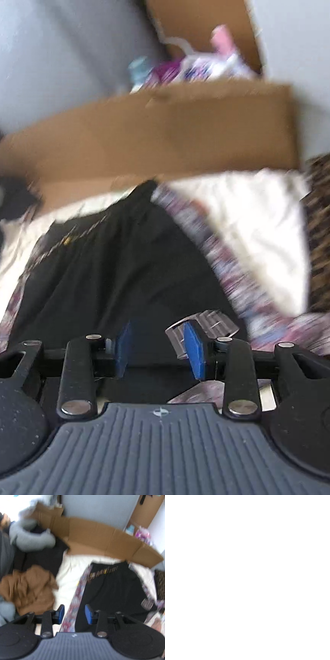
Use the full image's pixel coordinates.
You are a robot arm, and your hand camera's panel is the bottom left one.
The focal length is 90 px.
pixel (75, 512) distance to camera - 17.1 inches
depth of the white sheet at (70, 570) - 20.7 inches
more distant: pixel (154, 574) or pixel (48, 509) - pixel (154, 574)
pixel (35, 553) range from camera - 16.5 inches
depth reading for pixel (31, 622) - 2.7 inches
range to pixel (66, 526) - 22.4 inches
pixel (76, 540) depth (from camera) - 25.8 inches
